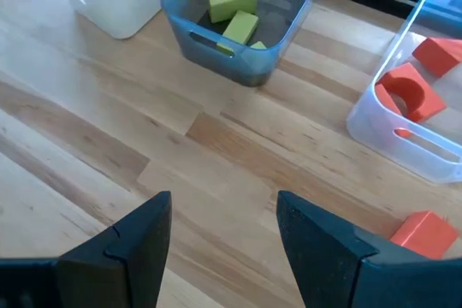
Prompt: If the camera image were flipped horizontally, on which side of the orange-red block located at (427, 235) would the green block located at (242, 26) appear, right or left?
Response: Right

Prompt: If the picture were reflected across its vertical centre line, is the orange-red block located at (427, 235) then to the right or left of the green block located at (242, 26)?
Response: Left

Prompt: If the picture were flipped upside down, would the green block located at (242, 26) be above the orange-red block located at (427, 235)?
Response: No

